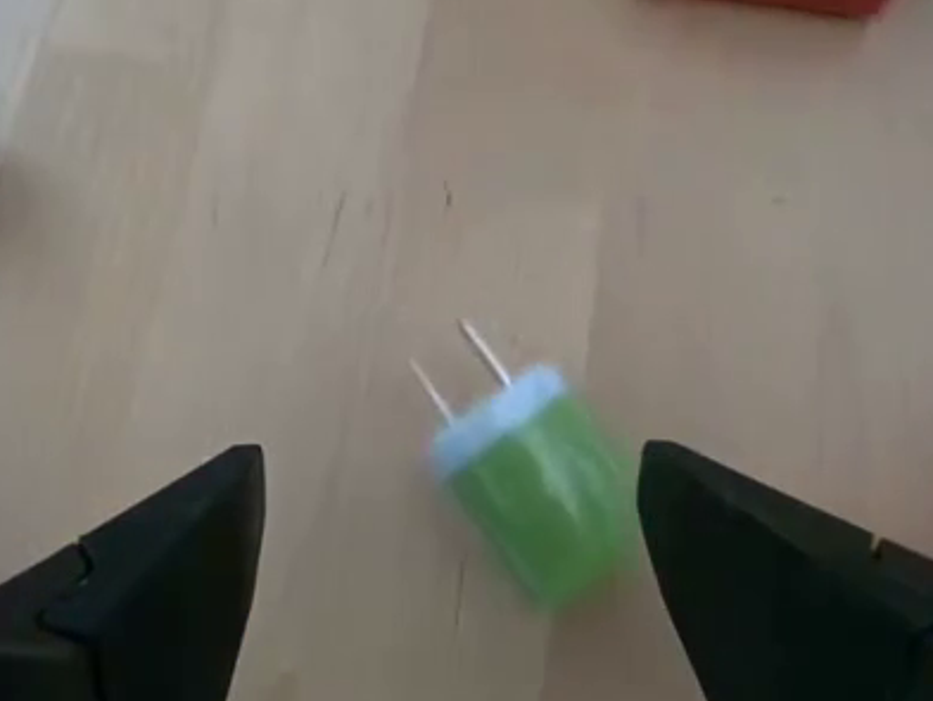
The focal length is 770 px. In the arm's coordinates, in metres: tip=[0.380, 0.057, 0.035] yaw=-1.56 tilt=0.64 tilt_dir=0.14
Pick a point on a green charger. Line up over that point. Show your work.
Green charger: pixel (525, 462)
Going straight down, the gripper lands at: (463, 491)
Offset right in the picture: about 0.011 m
Offset up in the picture: about 0.004 m
Picture right, in the arm's axes = (cos(yaw), sin(yaw)) = (cos(-1.56), sin(-1.56)) = (0.011, -1.000)
Picture up, in the arm's axes = (-sin(yaw), cos(yaw)) = (1.000, 0.011)
Move = offset right * picture right + offset up * picture up = 0.011 * (0.011, -1.000) + 0.004 * (1.000, 0.011) = (0.004, -0.011) m
Goal = tip + move = (0.380, 0.057) + (0.004, -0.011) = (0.384, 0.046) m
Length of the move = sqrt(0.004^2 + (-0.011)^2) = 0.012 m
Lined up already (within 0.02 m)? 0.012 < 0.02, so yes
